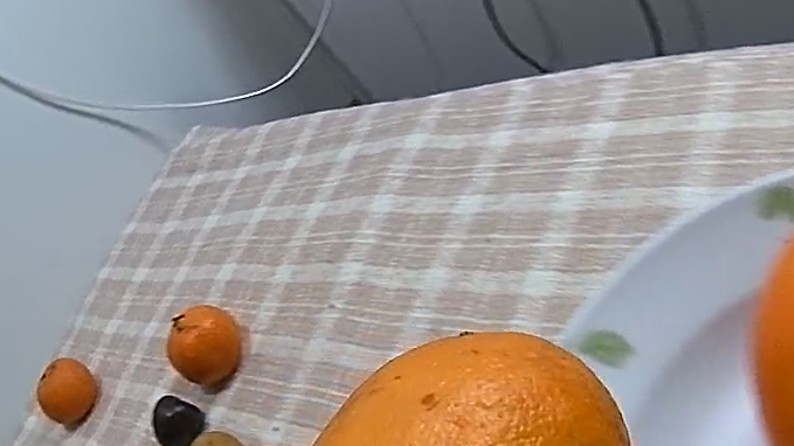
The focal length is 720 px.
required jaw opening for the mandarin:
38 mm
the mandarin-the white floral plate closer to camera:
the white floral plate
